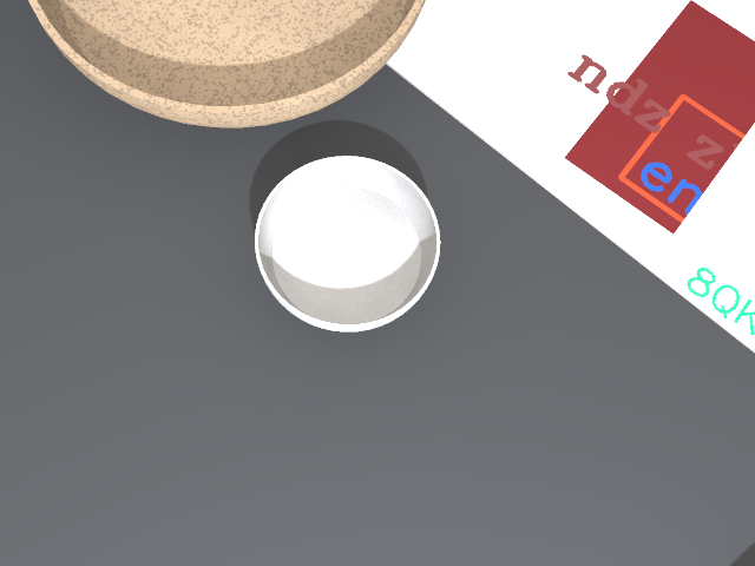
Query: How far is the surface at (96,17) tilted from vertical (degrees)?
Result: 90 degrees.
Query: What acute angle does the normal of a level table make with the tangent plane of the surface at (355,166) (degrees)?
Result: 8 degrees.
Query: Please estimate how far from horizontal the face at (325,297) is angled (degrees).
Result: 0 degrees.
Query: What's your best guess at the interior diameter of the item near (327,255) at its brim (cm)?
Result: 6 centimeters.
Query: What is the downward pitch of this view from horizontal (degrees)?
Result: 70 degrees.
